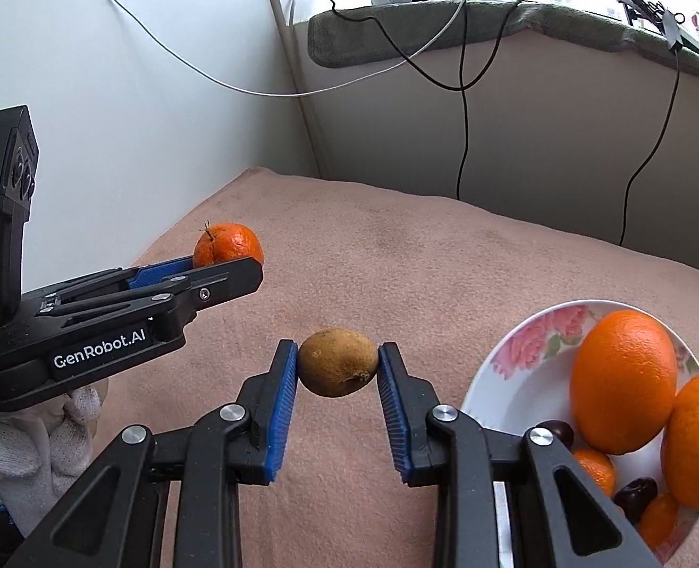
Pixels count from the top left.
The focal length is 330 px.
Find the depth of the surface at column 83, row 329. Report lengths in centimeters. About 7.3 cm
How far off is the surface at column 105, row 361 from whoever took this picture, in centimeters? About 7.9 cm
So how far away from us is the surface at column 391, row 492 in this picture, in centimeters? About 14.5 cm
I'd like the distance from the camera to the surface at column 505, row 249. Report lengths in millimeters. About 246 mm
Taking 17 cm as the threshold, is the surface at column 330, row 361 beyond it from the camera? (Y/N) N
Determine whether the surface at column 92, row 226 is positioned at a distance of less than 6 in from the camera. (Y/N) N
